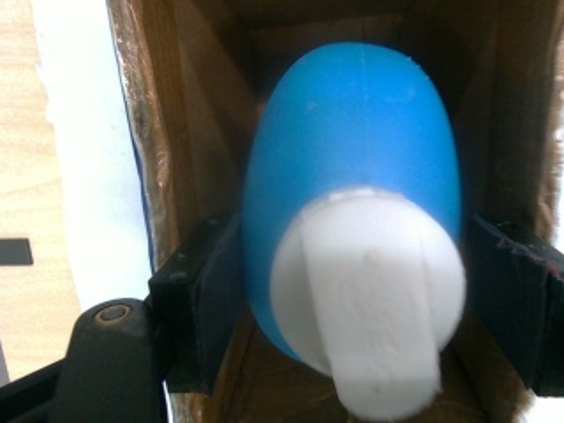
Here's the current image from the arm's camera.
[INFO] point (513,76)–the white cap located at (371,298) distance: 3.3 in
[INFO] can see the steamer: No
